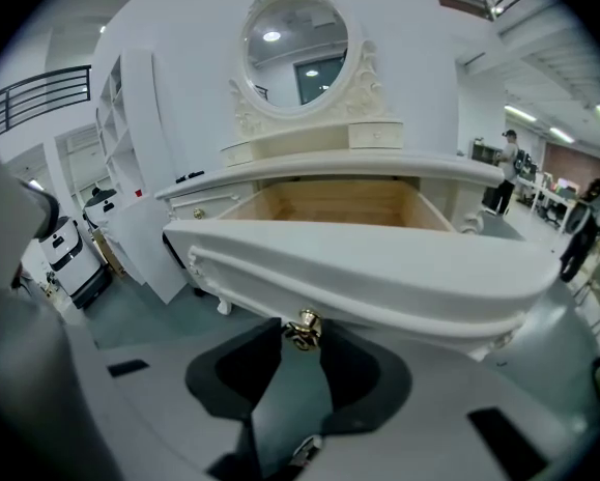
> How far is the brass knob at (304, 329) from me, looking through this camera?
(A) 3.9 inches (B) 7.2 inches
A
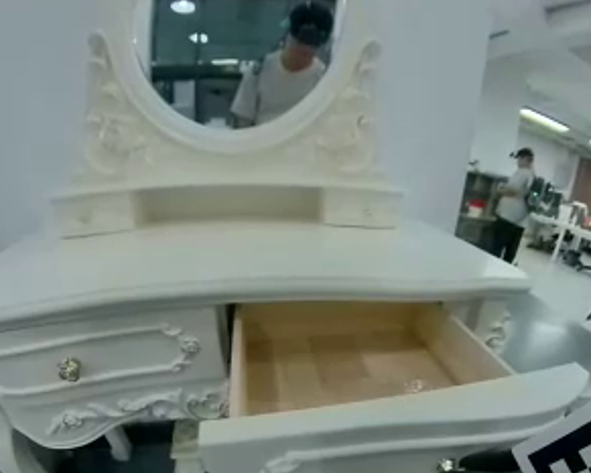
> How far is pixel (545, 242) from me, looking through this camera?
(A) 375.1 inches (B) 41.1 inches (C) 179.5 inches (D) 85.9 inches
C
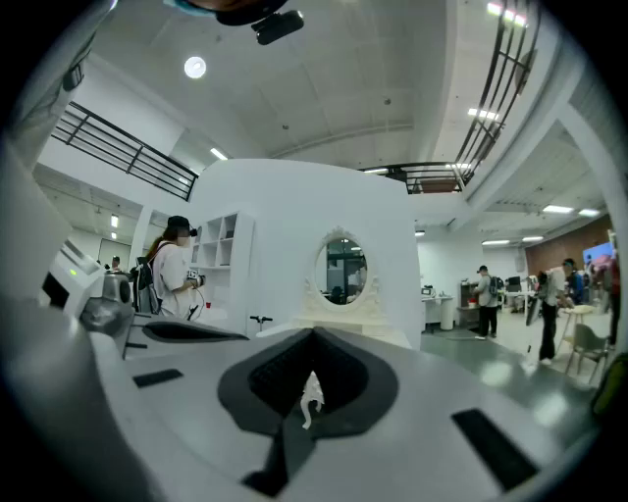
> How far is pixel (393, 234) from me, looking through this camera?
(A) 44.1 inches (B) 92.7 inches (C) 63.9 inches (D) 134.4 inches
A
